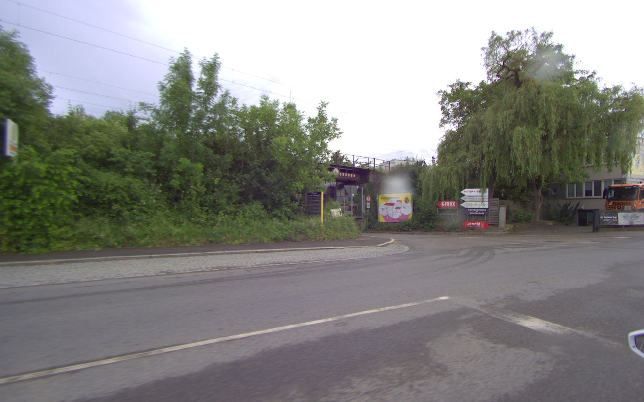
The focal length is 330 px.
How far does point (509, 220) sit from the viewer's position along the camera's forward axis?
27.8 meters

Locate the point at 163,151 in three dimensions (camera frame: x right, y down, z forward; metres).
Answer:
(-6.00, -1.86, 12.30)

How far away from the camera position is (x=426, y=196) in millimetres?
27365

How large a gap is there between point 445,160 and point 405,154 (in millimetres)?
4999

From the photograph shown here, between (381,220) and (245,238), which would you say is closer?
(245,238)

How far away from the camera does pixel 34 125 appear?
10.1 metres

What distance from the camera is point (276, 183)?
1517 centimetres

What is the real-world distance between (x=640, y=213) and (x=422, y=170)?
50.0 ft

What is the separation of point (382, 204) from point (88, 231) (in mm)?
23873

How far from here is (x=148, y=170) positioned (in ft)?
38.5

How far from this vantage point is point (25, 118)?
375 inches

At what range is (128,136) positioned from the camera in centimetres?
1213

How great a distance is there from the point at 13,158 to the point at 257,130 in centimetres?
907

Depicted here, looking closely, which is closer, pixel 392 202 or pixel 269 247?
pixel 269 247

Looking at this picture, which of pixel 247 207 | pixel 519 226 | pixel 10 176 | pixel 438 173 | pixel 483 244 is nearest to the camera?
pixel 10 176

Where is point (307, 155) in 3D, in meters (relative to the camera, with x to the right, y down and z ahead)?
(-0.79, -2.19, 15.58)

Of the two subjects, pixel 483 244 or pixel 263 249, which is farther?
pixel 483 244

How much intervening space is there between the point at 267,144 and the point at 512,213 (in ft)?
87.8

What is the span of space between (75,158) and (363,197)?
23726 mm

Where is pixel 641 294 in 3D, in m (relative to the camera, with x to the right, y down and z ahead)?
(5.34, 1.48, 5.56)

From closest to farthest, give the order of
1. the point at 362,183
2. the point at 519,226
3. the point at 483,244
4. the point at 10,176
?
the point at 10,176 → the point at 483,244 → the point at 519,226 → the point at 362,183

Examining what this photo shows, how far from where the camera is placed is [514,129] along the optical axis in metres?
21.7

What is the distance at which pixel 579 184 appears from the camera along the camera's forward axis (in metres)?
35.3
